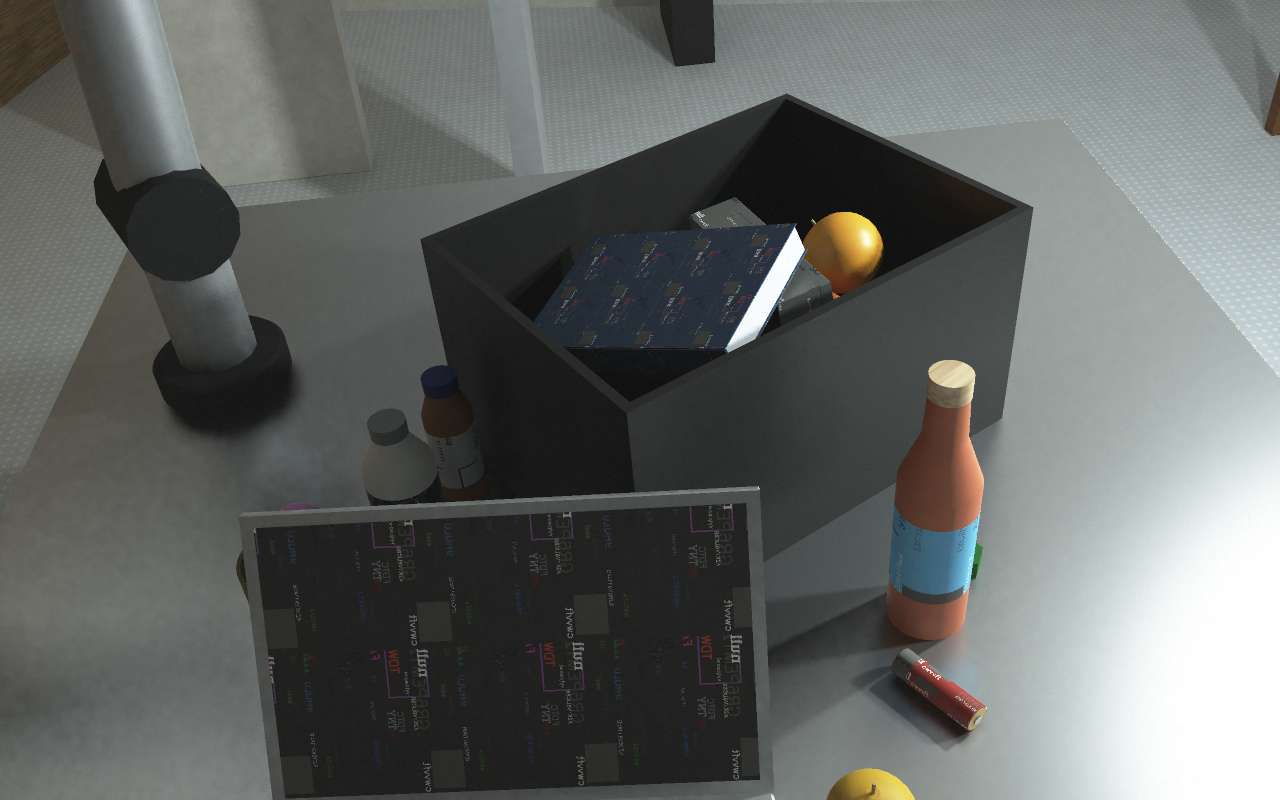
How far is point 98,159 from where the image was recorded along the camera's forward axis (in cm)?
344.5

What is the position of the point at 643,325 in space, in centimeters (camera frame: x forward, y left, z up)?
(93.9, -0.3, 5.8)

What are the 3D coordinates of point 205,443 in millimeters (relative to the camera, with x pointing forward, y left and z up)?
(1155, 419, -42)

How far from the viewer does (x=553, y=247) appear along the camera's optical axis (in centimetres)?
107.1

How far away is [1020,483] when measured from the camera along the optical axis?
1030 mm

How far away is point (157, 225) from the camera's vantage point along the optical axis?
1061 millimetres

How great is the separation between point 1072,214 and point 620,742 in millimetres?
878

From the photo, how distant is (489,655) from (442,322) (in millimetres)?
348

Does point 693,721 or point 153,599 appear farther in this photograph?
point 153,599

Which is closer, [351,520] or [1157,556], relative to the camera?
[351,520]

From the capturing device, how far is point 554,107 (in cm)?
349.2

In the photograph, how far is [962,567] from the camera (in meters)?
0.863

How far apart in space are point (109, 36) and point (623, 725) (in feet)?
2.267

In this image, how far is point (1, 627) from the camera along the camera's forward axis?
3.235ft

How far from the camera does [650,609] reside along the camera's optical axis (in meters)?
0.782

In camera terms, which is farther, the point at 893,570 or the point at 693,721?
the point at 893,570

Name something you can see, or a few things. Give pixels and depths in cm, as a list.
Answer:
- book [671,296]: 95.1 cm
- bottle [936,512]: 82.3 cm

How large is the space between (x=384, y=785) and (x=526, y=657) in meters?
0.135
